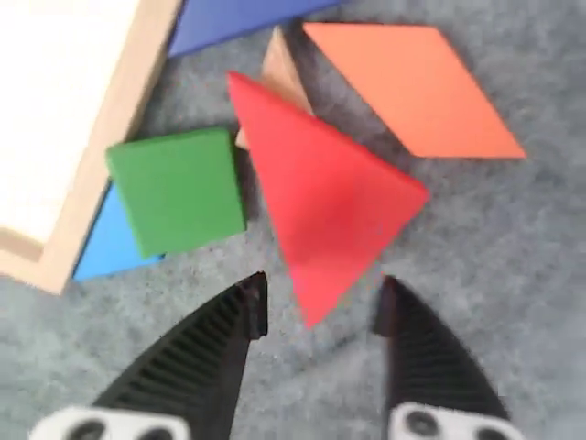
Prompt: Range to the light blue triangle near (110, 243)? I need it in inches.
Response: around 5.6 inches

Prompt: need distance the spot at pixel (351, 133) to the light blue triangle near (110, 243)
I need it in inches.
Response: around 3.5 inches

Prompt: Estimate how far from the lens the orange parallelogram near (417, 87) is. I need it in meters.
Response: around 0.119 meters

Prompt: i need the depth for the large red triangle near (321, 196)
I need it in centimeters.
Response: around 12.8 centimeters

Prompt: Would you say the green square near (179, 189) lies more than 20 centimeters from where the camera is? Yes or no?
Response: no

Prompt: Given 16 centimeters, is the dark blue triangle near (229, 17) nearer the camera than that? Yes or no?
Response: yes

